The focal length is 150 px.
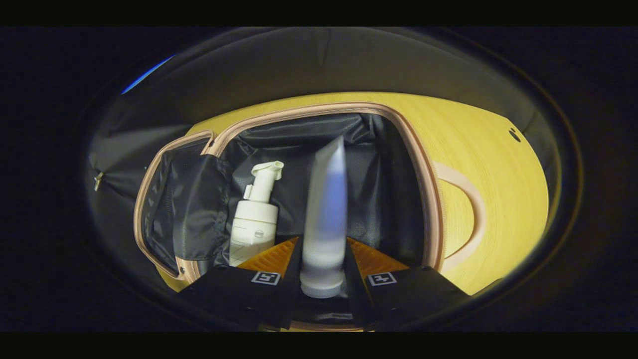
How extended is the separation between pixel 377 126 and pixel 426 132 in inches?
4.54

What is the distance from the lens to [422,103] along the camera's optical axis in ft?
0.736

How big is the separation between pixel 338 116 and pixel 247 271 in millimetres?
209

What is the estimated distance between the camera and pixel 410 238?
115mm

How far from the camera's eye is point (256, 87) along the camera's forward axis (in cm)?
22.8

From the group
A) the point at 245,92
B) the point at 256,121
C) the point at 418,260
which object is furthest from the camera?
the point at 245,92

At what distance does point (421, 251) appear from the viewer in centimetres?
9.6

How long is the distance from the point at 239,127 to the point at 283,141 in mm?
77

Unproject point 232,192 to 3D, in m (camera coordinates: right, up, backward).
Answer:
(-0.129, -0.002, -0.196)

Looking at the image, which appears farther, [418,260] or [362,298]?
[418,260]

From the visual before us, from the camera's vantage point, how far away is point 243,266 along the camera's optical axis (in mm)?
80

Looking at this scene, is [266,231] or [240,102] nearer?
[266,231]

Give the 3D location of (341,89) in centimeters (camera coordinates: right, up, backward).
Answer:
(5.1, 26.9, -26.4)

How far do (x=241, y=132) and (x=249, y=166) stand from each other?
6.4cm

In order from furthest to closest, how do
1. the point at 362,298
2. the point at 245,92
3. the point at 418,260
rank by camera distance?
the point at 245,92 → the point at 418,260 → the point at 362,298

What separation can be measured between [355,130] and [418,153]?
0.097 meters

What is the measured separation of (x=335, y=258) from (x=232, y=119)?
41.5cm

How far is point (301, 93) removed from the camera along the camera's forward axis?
0.286 metres

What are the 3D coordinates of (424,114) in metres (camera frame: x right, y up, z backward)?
(0.224, 0.184, -0.209)

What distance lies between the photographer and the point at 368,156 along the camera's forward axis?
19.4 centimetres

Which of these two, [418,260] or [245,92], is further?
[245,92]

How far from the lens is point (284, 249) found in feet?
0.379

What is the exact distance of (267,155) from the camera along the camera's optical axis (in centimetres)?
21.8
